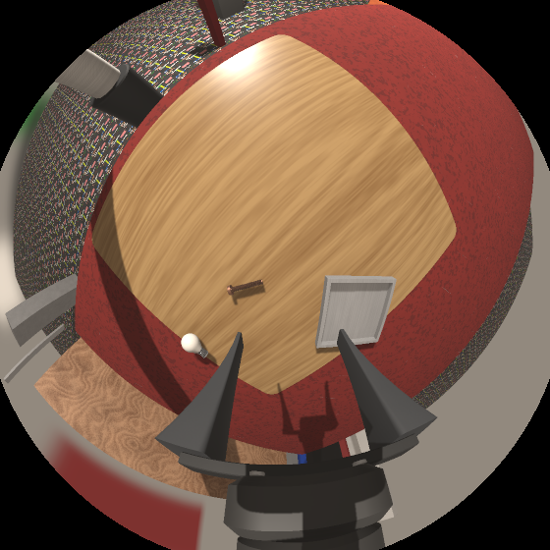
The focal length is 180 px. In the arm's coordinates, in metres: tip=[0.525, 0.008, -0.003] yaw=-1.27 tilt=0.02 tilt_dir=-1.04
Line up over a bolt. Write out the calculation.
Bolt: pixel (243, 286)
Where the gripper would land: (283, 290)
Error right in the picture ≈ -0.045 m
Error up in the picture ≈ 0.009 m
Picture right, in the arm's axes = (cos(yaw), sin(yaw)) = (cos(-1.27), sin(-1.27)) = (0.296, -0.955)
Picture up, in the arm's axes = (-sin(yaw), cos(yaw)) = (0.955, 0.296)
Move = error right * picture right + error up * picture up = -0.045 * (0.296, -0.955) + 0.009 * (0.955, 0.296) = (-0.005, 0.046) m
New position = tip + move = (0.525, 0.008) + (-0.005, 0.046) = (0.520, 0.054) m
Distance to move = sqrt((-0.005)^2 + 0.046^2) = 0.046 m
Lined up before moving (within 0.02 m)? 0.046 >= 0.02, so no
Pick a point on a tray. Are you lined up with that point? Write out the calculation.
Tray: pixel (354, 308)
Where the gripper would land: (283, 290)
Error right in the picture ≈ 0.090 m
Error up in the picture ≈ -0.029 m
Picture right, in the arm's axes = (cos(yaw), sin(yaw)) = (cos(-1.27), sin(-1.27)) = (0.296, -0.955)
Picture up, in the arm's axes = (-sin(yaw), cos(yaw)) = (0.955, 0.296)
Move = error right * picture right + error up * picture up = 0.090 * (0.296, -0.955) + (-0.029) * (0.955, 0.296) = (-0.001, -0.095) m
New position = tip + move = (0.525, 0.008) + (-0.001, -0.095) = (0.524, -0.087) m
Distance to move = sqrt((-0.001)^2 + (-0.095)^2) = 0.095 m
Lined up (within 0.02 m)? 0.095 >= 0.02, so no
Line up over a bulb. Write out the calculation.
Bulb: pixel (192, 345)
Where the gripper would land: (283, 290)
Error right in the picture ≈ -0.118 m
Error up in the picture ≈ -0.067 m
Picture right, in the arm's axes = (cos(yaw), sin(yaw)) = (cos(-1.27), sin(-1.27)) = (0.296, -0.955)
Picture up, in the arm's axes = (-sin(yaw), cos(yaw)) = (0.955, 0.296)
Move = error right * picture right + error up * picture up = -0.118 * (0.296, -0.955) + (-0.067) * (0.955, 0.296) = (-0.099, 0.093) m
New position = tip + move = (0.525, 0.008) + (-0.099, 0.093) = (0.426, 0.101) m
Distance to move = sqrt((-0.099)^2 + 0.093^2) = 0.136 m
Lined up before moving (within 0.02 m)? 0.136 >= 0.02, so no
